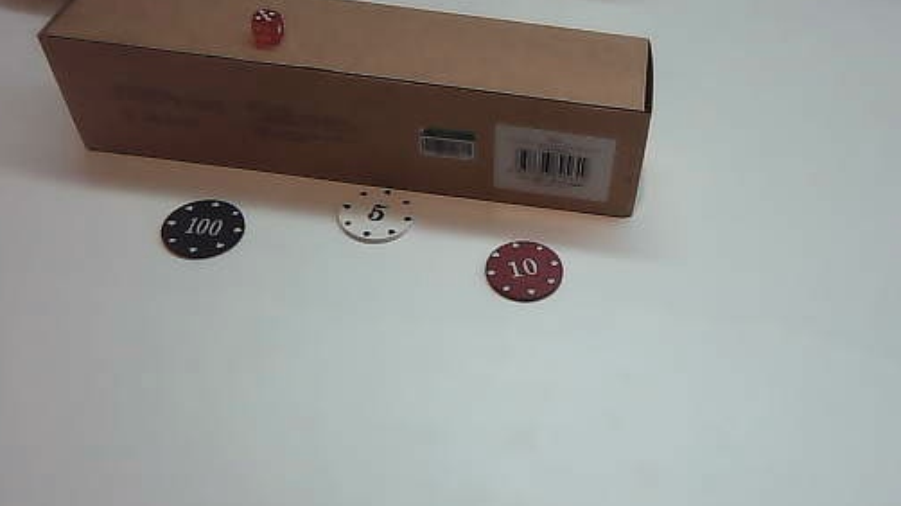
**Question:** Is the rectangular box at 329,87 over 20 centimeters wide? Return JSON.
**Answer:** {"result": false}

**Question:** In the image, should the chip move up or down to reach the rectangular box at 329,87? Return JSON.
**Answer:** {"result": "up"}

